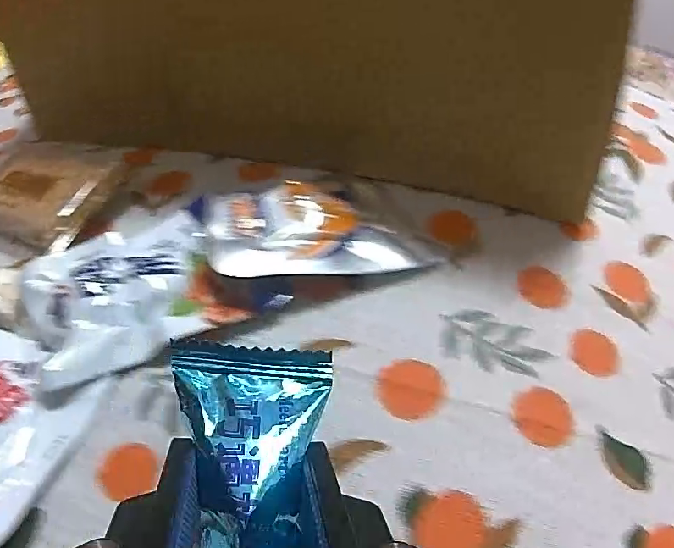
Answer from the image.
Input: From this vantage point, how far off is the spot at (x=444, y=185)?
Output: Maybe 21.8 centimetres.
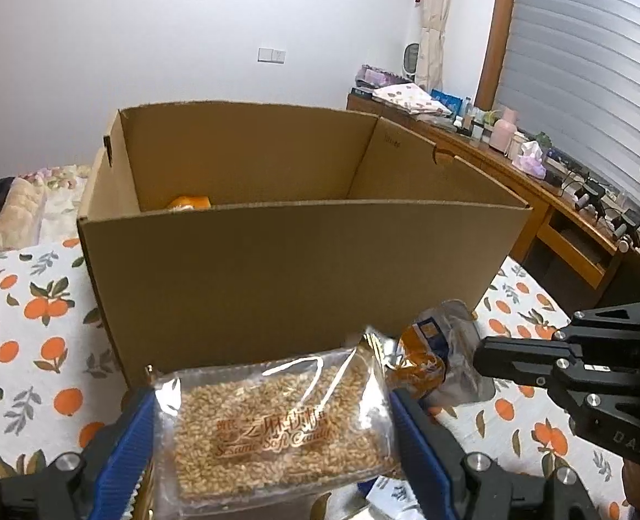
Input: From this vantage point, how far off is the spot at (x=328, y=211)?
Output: Maybe 14.7 centimetres.
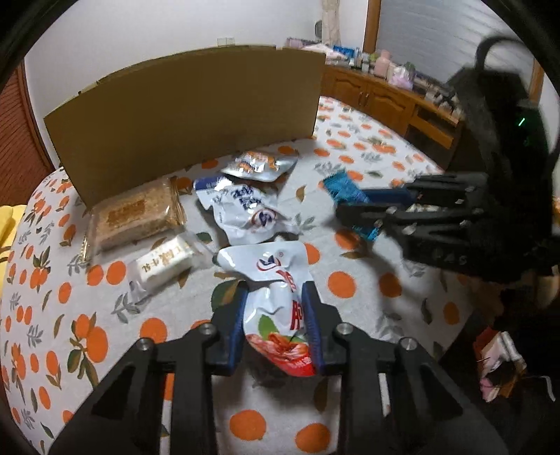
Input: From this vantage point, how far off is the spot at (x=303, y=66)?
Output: Maybe 18.6 centimetres.
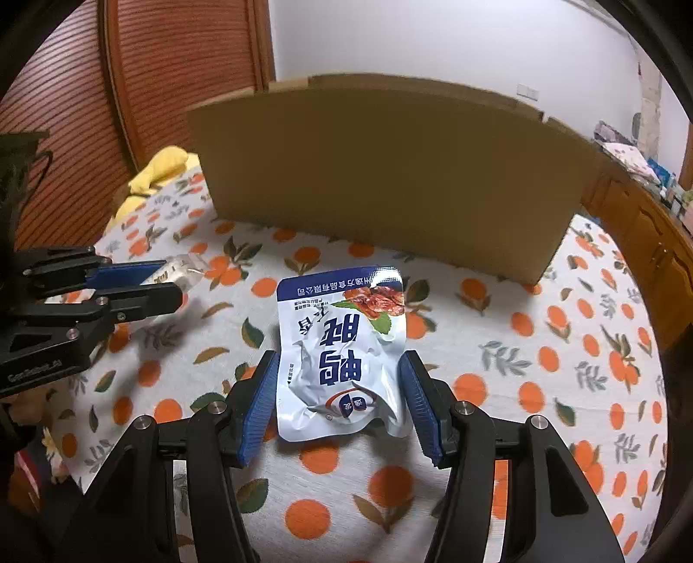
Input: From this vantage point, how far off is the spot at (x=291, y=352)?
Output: Maybe 12.1 centimetres.
